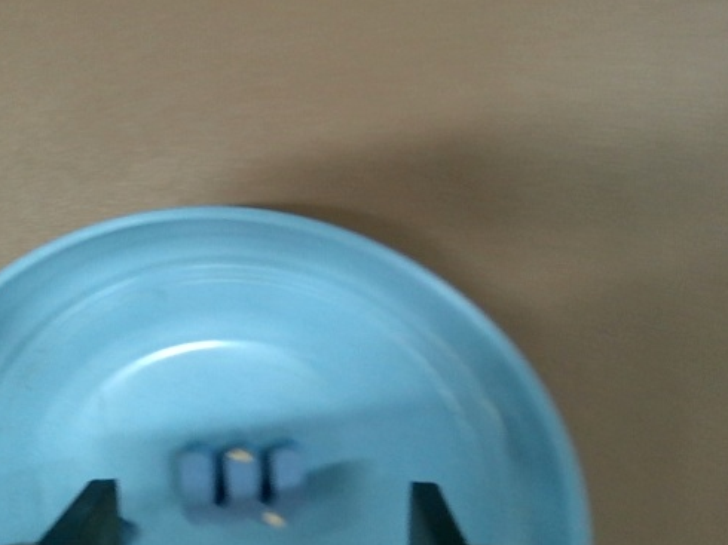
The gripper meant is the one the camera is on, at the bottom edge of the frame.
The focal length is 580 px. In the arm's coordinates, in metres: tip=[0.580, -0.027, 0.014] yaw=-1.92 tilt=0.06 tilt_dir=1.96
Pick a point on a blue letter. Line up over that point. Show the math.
Blue letter: at (239, 478)
Spot straight below the gripper: (265, 510)
Gap right in the image ≈ -0.008 m
Gap up in the image ≈ 0.009 m
Image right, in the arm's axes = (cos(yaw), sin(yaw)) = (cos(-1.92), sin(-1.92)) = (-0.342, -0.940)
Image up, in the arm's axes = (-sin(yaw), cos(yaw)) = (0.940, -0.342)
Move = gap right · image right + gap up · image up = -0.008 · (-0.342, -0.940) + 0.009 · (0.940, -0.342) = (0.011, 0.004) m
New position = tip + move = (0.580, -0.027) + (0.011, 0.004) = (0.591, -0.023) m
Distance to move = √(0.011² + 0.004²) = 0.012 m
Already lined up (within 0.02 m)? 0.012 < 0.02, so yes
